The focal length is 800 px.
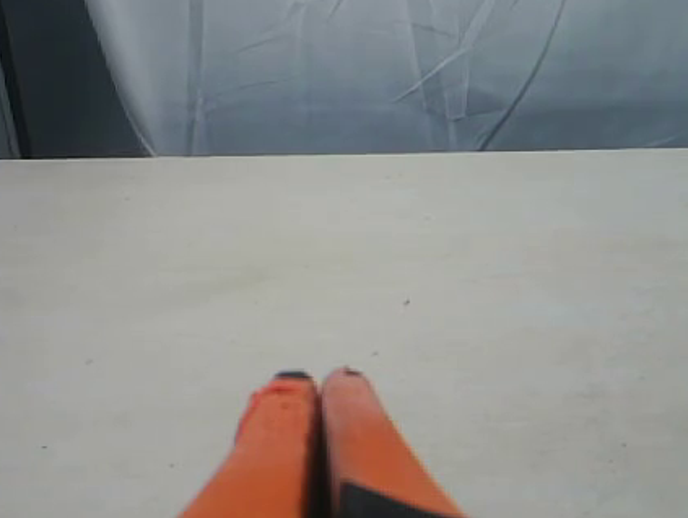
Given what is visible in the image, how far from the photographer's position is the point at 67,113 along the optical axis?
3.309 feet

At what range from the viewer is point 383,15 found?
72.2 cm

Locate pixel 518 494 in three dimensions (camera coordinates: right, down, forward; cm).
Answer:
(7.7, 10.4, 36.7)

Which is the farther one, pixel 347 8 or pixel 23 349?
pixel 347 8

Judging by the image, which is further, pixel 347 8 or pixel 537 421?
pixel 347 8

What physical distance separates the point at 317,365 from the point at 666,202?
12.88 inches

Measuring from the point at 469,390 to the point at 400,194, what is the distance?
0.23m

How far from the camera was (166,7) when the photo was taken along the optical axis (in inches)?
27.48

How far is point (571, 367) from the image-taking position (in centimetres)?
44.4

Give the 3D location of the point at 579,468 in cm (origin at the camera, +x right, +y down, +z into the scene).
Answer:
(10.8, 9.5, 38.1)

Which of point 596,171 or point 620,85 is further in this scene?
point 620,85

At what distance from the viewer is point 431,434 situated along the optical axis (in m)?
0.40

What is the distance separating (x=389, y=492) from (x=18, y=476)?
1.093 feet

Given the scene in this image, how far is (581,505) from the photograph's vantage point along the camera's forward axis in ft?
1.19

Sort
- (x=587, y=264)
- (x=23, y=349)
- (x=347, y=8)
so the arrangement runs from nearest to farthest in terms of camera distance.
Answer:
1. (x=23, y=349)
2. (x=587, y=264)
3. (x=347, y=8)

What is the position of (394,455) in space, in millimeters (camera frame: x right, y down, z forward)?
(6, 22, 93)

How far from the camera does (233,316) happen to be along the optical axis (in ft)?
1.58

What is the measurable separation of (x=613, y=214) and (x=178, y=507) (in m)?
0.39

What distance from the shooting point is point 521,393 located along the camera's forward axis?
42.5 cm

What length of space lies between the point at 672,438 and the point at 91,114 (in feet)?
2.65

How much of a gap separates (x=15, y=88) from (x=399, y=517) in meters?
1.04

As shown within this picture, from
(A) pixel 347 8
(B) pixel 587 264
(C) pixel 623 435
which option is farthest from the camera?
(A) pixel 347 8

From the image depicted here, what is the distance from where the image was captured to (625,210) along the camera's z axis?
1.980 feet
